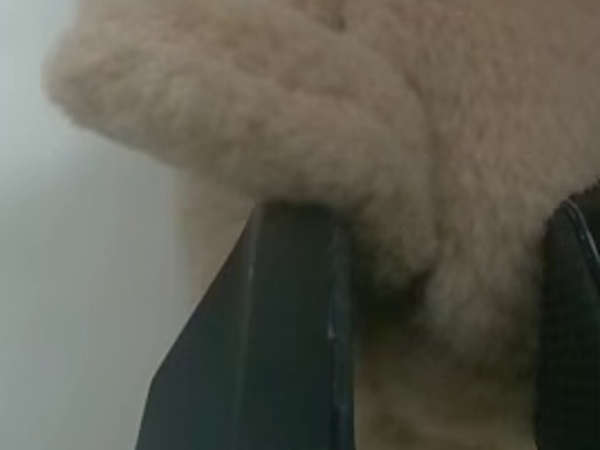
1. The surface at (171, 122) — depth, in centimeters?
About 7.4 centimeters.
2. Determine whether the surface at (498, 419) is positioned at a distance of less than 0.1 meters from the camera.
Yes.
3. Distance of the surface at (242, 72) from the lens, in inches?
About 3.0 inches.
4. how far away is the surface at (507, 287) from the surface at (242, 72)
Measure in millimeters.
About 30 millimeters.
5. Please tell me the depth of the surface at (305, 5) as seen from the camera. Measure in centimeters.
About 8.6 centimeters.
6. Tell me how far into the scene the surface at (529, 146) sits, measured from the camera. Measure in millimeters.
About 78 millimeters.
